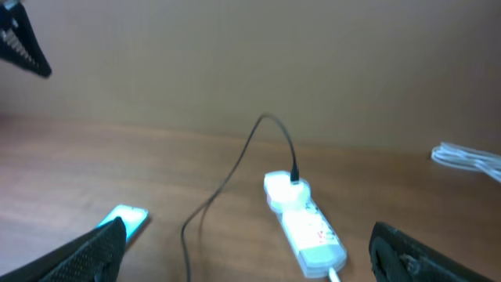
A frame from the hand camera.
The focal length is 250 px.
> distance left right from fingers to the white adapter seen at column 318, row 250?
right 3.8 in
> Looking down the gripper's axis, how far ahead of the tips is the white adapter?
7.3 in
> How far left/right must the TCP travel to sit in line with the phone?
left 7.8 in
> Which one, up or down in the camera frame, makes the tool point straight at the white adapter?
down
